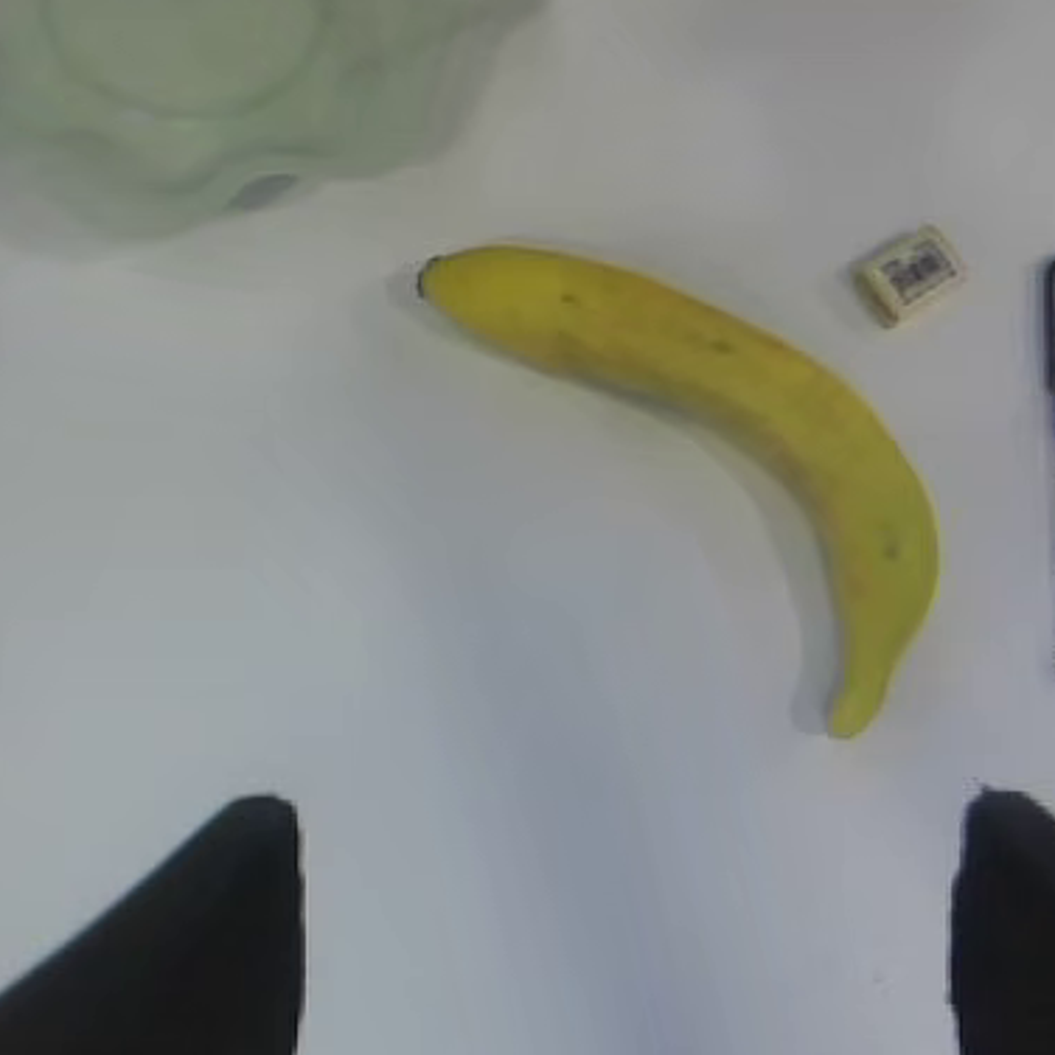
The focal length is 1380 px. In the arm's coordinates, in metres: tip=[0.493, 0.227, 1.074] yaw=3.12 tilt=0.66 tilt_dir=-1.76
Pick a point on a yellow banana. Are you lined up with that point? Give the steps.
Yellow banana: pixel (728, 422)
Spot straight below the gripper: (479, 912)
Error right in the picture: about 0.070 m
Error up in the picture: about 0.147 m
Picture right, in the arm's axes = (cos(yaw), sin(yaw)) = (cos(3.12), sin(3.12)) = (-1.000, 0.022)
Picture up, in the arm's axes = (-sin(yaw), cos(yaw)) = (-0.022, -1.000)
Move = error right * picture right + error up * picture up = 0.070 * (-1.000, 0.022) + 0.147 * (-0.022, -1.000) = (-0.073, -0.145) m
Target = tip + move = (0.493, 0.227) + (-0.073, -0.145) = (0.420, 0.082) m
Distance to move = sqrt((-0.073)^2 + (-0.145)^2) = 0.162 m
Lined up (within 0.02 m)? 0.162 >= 0.02, so no
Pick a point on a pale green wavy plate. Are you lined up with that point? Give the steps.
Pale green wavy plate: pixel (155, 29)
Spot straight below the gripper: (479, 912)
Error right in the picture: about -0.117 m
Error up in the picture: about 0.279 m
Picture right, in the arm's axes = (cos(yaw), sin(yaw)) = (cos(3.12), sin(3.12)) = (-1.000, 0.022)
Picture up, in the arm's axes = (-sin(yaw), cos(yaw)) = (-0.022, -1.000)
Move = error right * picture right + error up * picture up = -0.117 * (-1.000, 0.022) + 0.279 * (-0.022, -1.000) = (0.111, -0.282) m
Target = tip + move = (0.493, 0.227) + (0.111, -0.282) = (0.604, -0.055) m
Distance to move = sqrt(0.111^2 + (-0.282)^2) = 0.303 m
Lined up (within 0.02 m)? 0.303 >= 0.02, so no
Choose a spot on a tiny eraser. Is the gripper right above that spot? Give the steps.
Tiny eraser: pixel (907, 273)
Spot straight below the gripper: (479, 912)
Error right in the picture: about 0.134 m
Error up in the picture: about 0.207 m
Picture right, in the arm's axes = (cos(yaw), sin(yaw)) = (cos(3.12), sin(3.12)) = (-1.000, 0.022)
Picture up, in the arm's axes = (-sin(yaw), cos(yaw)) = (-0.022, -1.000)
Move = error right * picture right + error up * picture up = 0.134 * (-1.000, 0.022) + 0.207 * (-0.022, -1.000) = (-0.139, -0.204) m
Target = tip + move = (0.493, 0.227) + (-0.139, -0.204) = (0.354, 0.023) m
Distance to move = sqrt((-0.139)^2 + (-0.204)^2) = 0.247 m
Lined up (within 0.02 m)? 0.247 >= 0.02, so no
